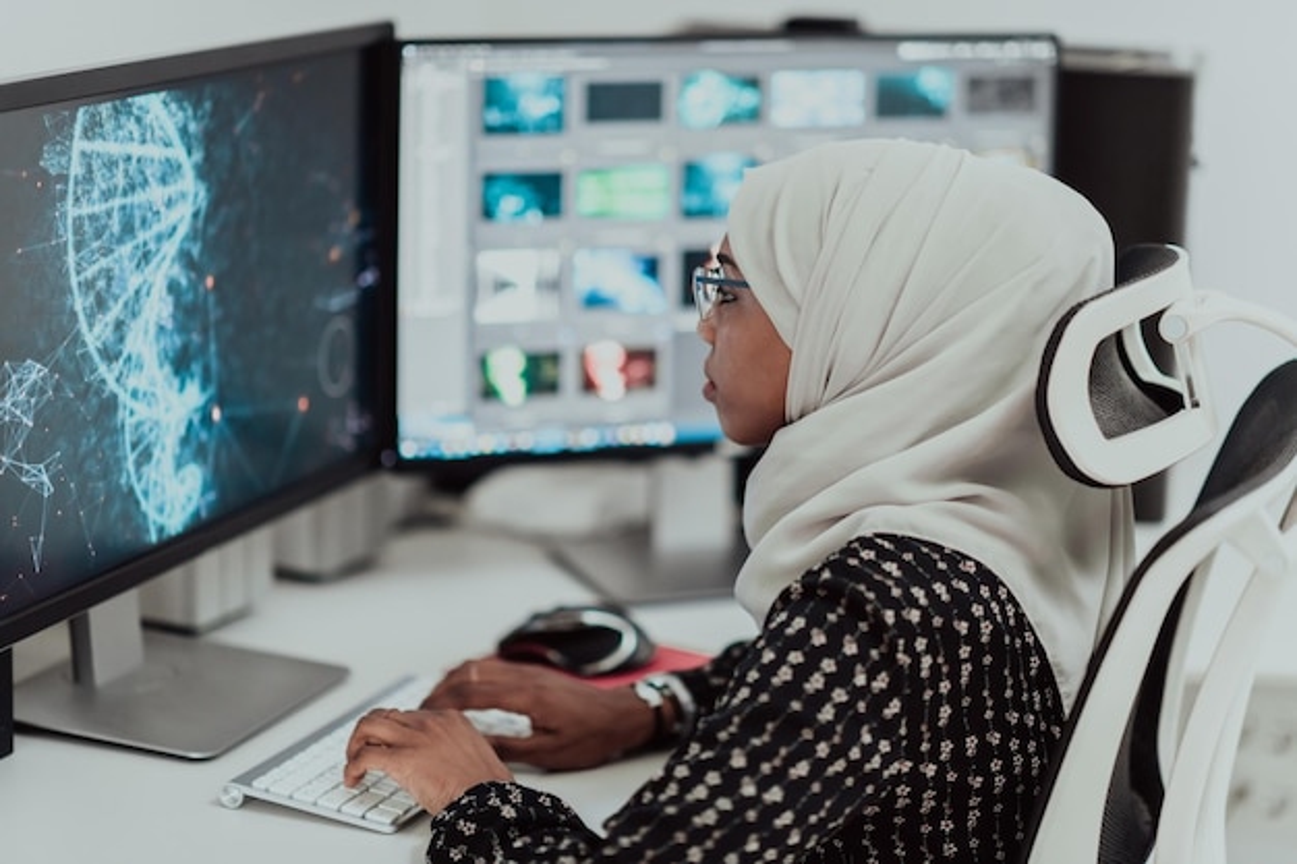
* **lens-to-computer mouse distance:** 2.25 m
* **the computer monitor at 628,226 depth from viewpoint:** 2.43 m
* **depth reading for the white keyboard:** 2.06 m
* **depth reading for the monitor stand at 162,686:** 2.18 m
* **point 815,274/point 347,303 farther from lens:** point 347,303
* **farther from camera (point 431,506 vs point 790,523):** point 431,506
